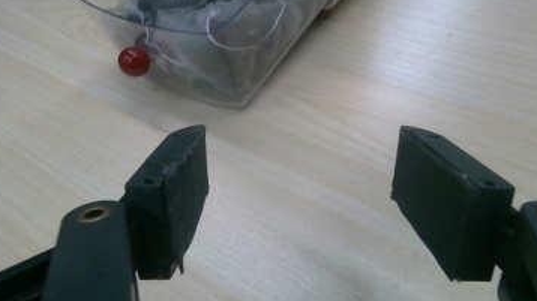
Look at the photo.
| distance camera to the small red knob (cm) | 18 |
